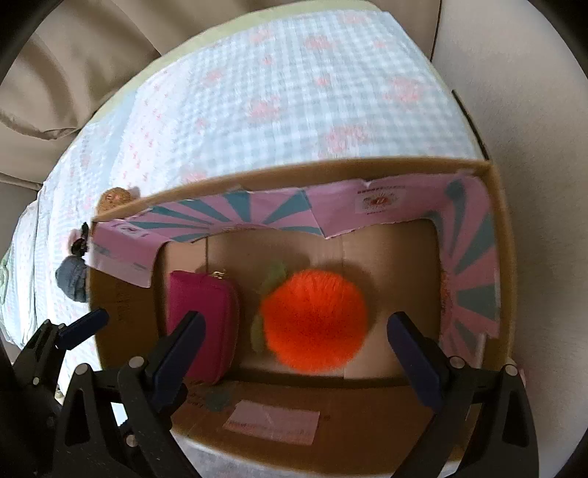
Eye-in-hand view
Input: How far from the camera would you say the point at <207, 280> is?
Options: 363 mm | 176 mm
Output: 176 mm
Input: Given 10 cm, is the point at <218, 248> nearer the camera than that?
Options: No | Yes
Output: No
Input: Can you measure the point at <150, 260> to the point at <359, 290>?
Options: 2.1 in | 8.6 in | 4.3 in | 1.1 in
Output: 8.6 in
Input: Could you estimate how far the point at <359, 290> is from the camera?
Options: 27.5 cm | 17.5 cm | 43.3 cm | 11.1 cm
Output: 17.5 cm
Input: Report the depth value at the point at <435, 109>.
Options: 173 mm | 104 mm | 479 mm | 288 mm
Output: 173 mm
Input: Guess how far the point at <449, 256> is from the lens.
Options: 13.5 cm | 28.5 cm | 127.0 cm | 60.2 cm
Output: 13.5 cm
